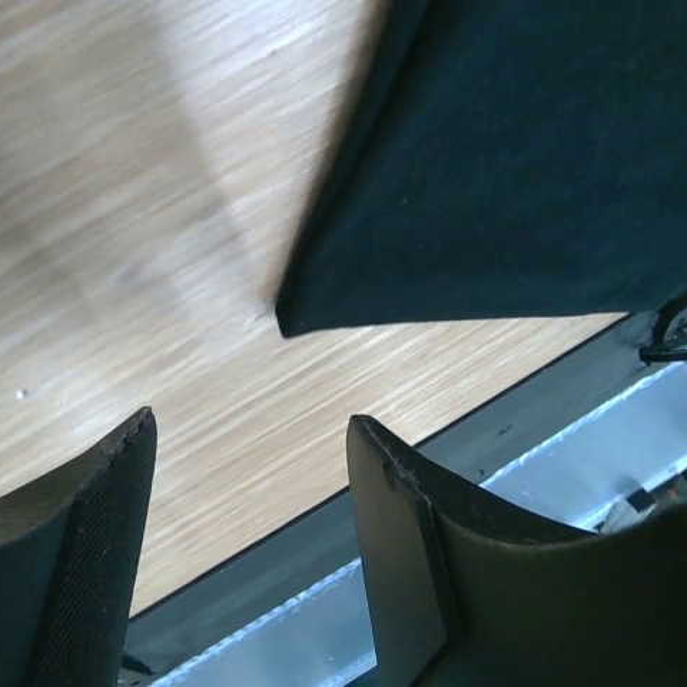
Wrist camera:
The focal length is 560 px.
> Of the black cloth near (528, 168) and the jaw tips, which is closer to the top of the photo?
the black cloth near (528, 168)
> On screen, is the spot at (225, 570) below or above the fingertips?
below
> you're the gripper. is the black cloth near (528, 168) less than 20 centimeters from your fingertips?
yes
